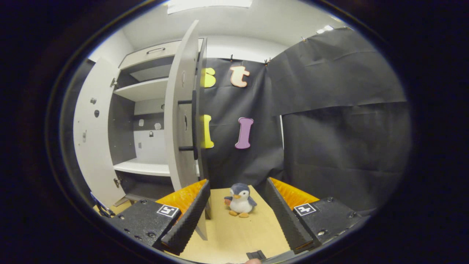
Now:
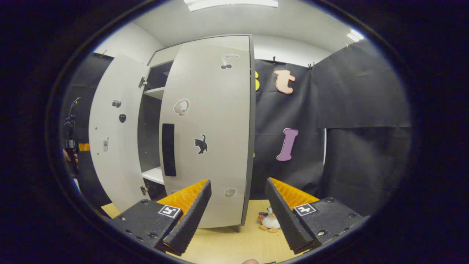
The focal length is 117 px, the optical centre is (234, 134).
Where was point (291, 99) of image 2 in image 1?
[245, 92]
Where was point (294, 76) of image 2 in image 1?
[249, 71]
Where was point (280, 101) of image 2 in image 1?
[235, 94]
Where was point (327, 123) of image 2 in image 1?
[280, 111]
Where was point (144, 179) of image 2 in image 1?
[116, 171]
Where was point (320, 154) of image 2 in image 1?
[279, 140]
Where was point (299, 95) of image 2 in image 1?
[253, 88]
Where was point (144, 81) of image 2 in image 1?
[114, 81]
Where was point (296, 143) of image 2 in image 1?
[253, 131]
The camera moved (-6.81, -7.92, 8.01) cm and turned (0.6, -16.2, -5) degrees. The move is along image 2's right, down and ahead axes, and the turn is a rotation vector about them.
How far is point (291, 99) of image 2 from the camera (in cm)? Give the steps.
Match in image 1: (245, 92)
Lens distortion: too large to triangulate
Depth by eye ≈ 90.2 cm
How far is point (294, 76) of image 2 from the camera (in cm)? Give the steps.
Match in image 1: (249, 71)
Lens distortion: too large to triangulate
Depth by eye ≈ 89.3 cm
